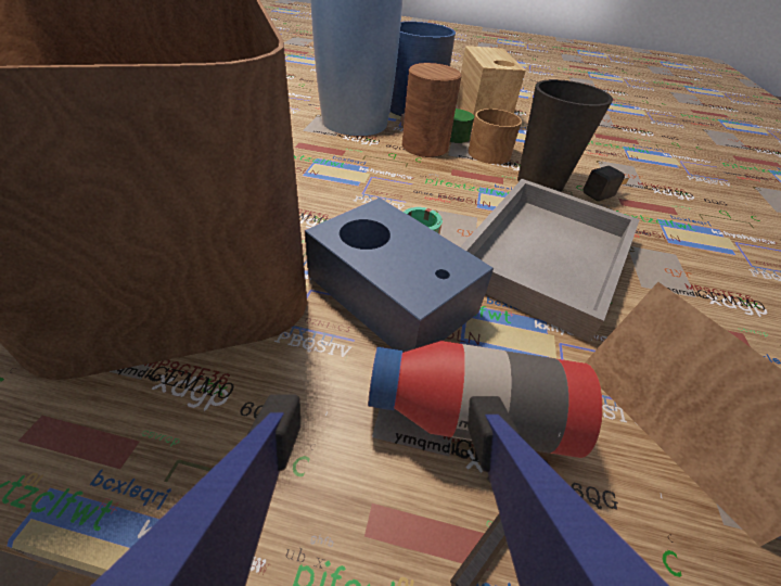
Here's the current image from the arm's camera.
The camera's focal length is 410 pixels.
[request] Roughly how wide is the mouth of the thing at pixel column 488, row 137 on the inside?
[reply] 46 mm
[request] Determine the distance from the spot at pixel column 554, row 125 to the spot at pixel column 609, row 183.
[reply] 84 mm
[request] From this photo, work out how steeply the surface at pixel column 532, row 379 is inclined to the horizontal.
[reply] 9°
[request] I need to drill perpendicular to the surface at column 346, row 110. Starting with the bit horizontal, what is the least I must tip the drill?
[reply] 5°
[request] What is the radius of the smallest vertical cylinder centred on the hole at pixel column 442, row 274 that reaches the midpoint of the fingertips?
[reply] 129 mm
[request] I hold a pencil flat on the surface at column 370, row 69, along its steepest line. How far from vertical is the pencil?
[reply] 3°
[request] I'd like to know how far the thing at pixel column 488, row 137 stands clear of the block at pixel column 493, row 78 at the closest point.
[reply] 45 mm
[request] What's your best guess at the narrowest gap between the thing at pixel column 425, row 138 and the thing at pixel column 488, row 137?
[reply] 22 mm
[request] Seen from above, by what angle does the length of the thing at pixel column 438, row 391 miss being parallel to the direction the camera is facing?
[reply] 87°
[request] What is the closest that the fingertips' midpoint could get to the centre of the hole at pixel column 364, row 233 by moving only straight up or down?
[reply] 160 mm
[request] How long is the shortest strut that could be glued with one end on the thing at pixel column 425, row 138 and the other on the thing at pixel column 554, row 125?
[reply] 74 mm
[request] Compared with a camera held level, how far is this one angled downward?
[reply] 44°
